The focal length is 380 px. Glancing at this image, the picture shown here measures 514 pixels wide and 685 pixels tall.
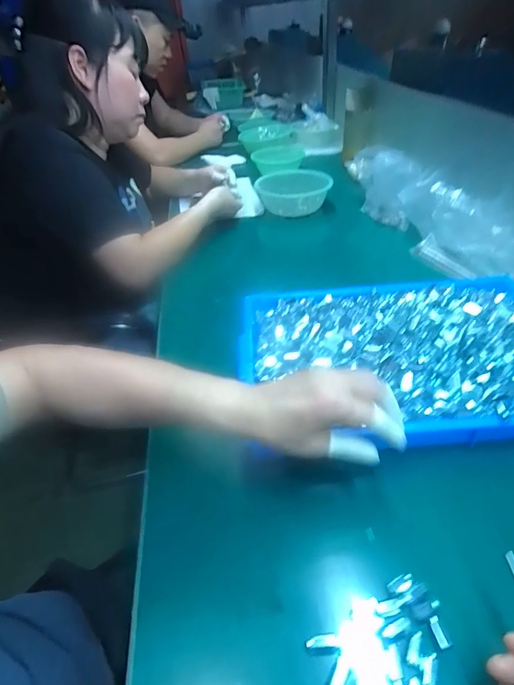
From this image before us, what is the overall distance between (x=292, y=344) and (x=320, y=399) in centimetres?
17.6

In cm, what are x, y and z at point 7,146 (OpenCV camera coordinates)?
(-44.6, -34.8, 73.8)

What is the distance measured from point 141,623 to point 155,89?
5.828ft

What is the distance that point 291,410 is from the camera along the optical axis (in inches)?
12.46

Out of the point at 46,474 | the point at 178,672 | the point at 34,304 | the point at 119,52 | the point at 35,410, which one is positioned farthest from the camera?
the point at 46,474

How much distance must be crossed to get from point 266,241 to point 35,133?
20.97 inches

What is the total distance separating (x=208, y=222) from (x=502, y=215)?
55.8 cm

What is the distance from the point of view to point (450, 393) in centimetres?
40.6

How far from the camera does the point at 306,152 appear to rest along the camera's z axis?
4.460 feet

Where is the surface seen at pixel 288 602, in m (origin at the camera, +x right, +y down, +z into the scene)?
(0.028, 0.227, 0.311)

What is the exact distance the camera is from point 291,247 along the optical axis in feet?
3.441

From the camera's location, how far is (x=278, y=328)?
0.515 meters

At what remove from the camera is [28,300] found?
36.80 inches

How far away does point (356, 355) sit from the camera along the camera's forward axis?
0.427 metres

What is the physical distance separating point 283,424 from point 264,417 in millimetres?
18

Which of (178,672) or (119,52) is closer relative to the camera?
(178,672)

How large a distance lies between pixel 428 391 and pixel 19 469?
1266 millimetres

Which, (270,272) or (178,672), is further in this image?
(270,272)

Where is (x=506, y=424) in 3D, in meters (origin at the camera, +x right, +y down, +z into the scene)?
(0.266, 0.089, 0.384)

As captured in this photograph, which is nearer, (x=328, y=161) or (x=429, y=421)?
(x=429, y=421)

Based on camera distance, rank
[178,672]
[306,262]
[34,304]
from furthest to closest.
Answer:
[306,262], [34,304], [178,672]

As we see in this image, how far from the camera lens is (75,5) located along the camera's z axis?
75.4cm

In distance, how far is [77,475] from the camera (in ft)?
3.998
